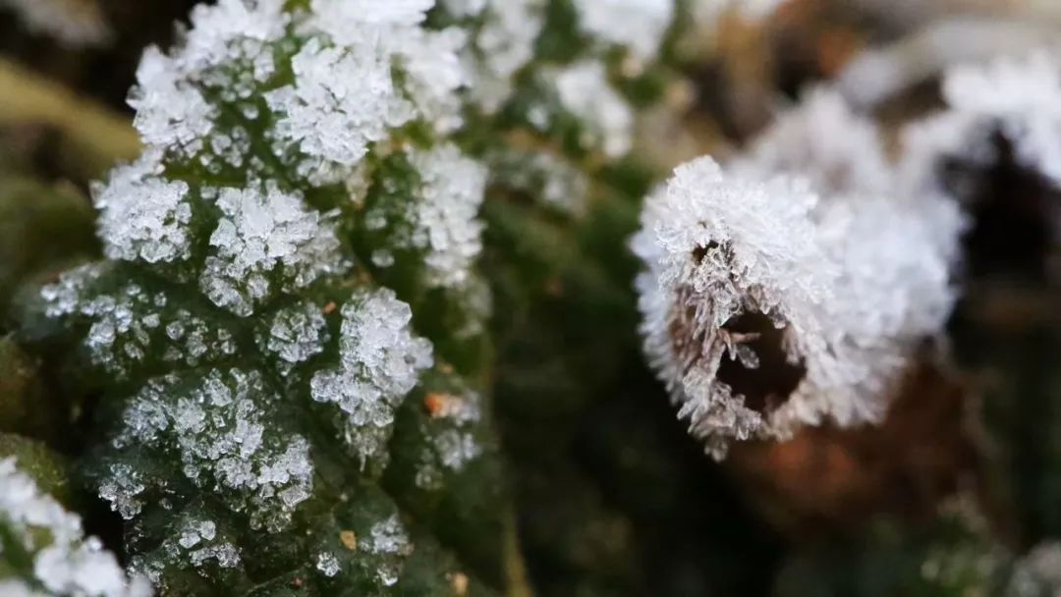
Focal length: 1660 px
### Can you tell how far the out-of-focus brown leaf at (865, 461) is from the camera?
3.2 in

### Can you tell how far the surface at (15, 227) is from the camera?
2.7 in

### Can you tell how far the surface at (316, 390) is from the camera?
2.5 in

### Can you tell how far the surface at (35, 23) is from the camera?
3.3 in

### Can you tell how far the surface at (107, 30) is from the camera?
3.3 in

